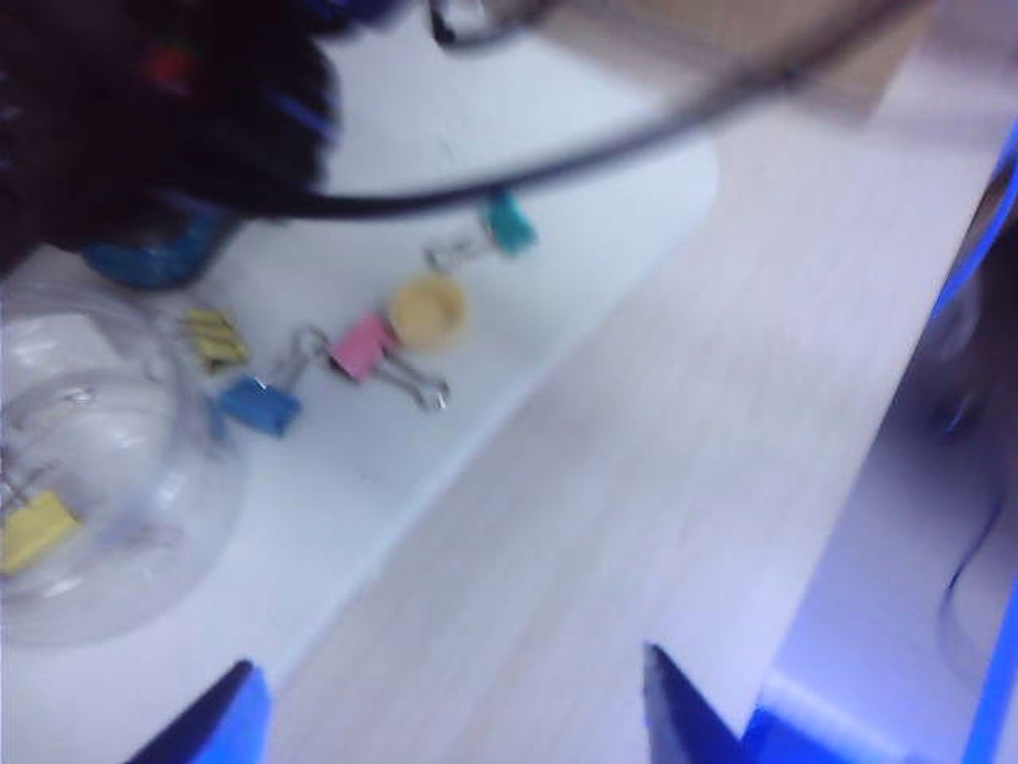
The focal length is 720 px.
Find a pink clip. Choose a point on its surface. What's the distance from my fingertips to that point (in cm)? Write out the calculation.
Where the fingertips would meet: at (452, 674), depth ~ 9.5 cm
Pink clip: at (361, 349), depth ~ 29.2 cm
Forward = object depth - fingertip depth = 29.2 - 9.5 = 19.7 cm
Right of the fingertips ~ -5.6 cm
Down from the fingertips ~ -5.2 cm
Straight-line distance = sqrt(forward**2 + right**2 + down**2) = sqrt(19.7**2 + (-5.6)**2 + (-5.2)**2) = 21.1 cm
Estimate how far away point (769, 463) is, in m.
0.355
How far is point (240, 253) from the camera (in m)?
0.316
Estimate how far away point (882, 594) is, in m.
1.109
